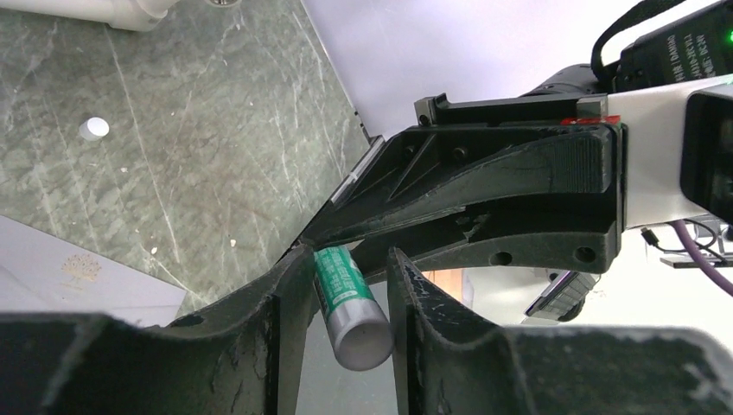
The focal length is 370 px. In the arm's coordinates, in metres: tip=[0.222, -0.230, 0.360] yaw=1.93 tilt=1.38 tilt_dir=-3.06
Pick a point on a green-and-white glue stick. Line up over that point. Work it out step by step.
Green-and-white glue stick: pixel (357, 324)
Going straight down, the gripper lands at: (345, 254)
Offset right in the image ≈ -0.024 m (as if seen from straight overhead; perspective puts the point's pixel right of the landing spot)
Offset up in the image ≈ -0.028 m
Image right, in the arm's axes = (cos(yaw), sin(yaw)) = (cos(1.93), sin(1.93)) = (-0.352, 0.936)
Image up, in the arm's axes = (-sin(yaw), cos(yaw)) = (-0.936, -0.352)
Move = offset right · image right + offset up · image up = -0.024 · (-0.352, 0.936) + (-0.028) · (-0.936, -0.352) = (0.035, -0.013) m
New position = tip + move = (0.222, -0.230) + (0.035, -0.013) = (0.257, -0.243) m
Length of the move = √(0.035² + (-0.013)²) = 0.037 m
Lined up already (within 0.02 m)? 0.037 ≥ 0.02, so no
